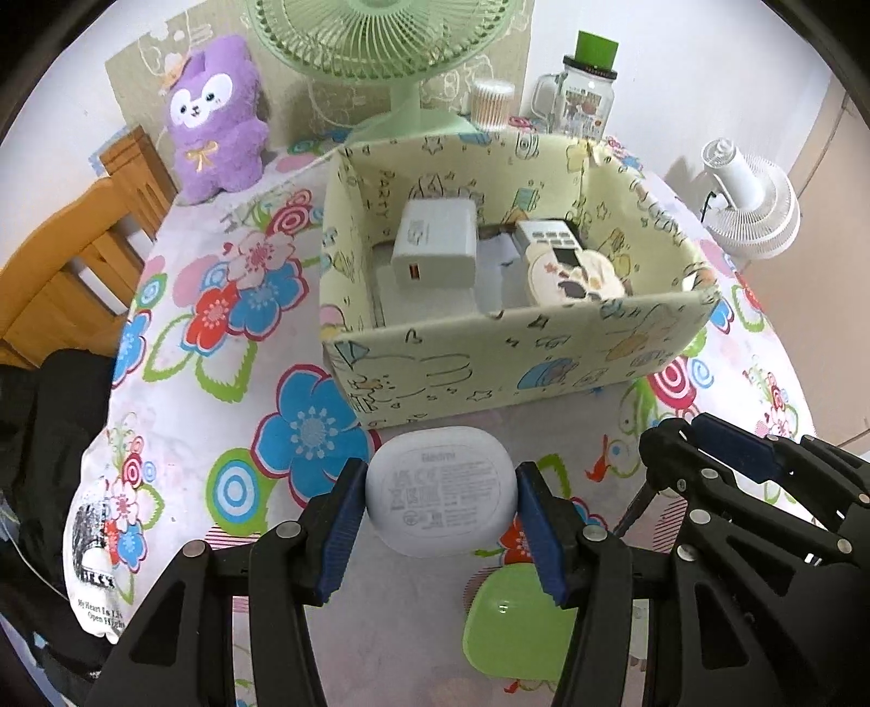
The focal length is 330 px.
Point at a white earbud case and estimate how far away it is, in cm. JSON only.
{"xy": [440, 489], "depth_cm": 10.2}
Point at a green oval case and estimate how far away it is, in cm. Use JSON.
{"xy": [511, 631], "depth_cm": 14.0}
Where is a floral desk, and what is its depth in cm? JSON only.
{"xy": [217, 348], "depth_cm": 21.7}
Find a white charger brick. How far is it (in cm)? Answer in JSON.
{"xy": [435, 248], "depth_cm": 16.7}
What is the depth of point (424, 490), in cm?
10.2
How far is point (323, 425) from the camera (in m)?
0.19
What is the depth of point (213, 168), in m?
0.27
